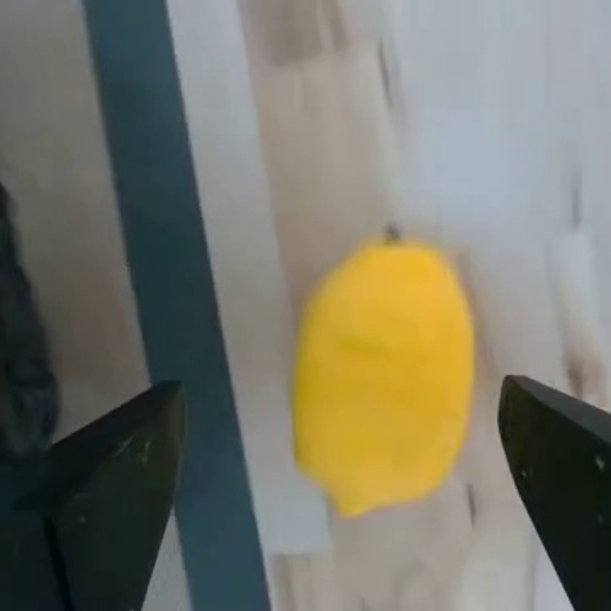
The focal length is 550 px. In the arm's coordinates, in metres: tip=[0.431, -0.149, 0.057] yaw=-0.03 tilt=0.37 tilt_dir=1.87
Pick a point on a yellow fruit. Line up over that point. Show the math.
Yellow fruit: pixel (387, 353)
Where the gripper would land: (344, 391)
Error right in the image ≈ 0.010 m
Error up in the image ≈ 0.008 m
Image right, in the arm's axes = (cos(yaw), sin(yaw)) = (cos(-0.03), sin(-0.03)) = (1.000, -0.030)
Image up, in the arm's axes = (-sin(yaw), cos(yaw)) = (0.030, 1.000)
Move = error right · image right + error up · image up = 0.010 · (1.000, -0.030) + 0.008 · (0.030, 1.000) = (0.010, 0.008) m
Goal = tip + move = (0.431, -0.149) + (0.010, 0.008) = (0.441, -0.141) m
Length of the move = √(0.010² + 0.008²) = 0.013 m
Lined up before moving (within 0.02 m)? 0.013 < 0.02, so yes
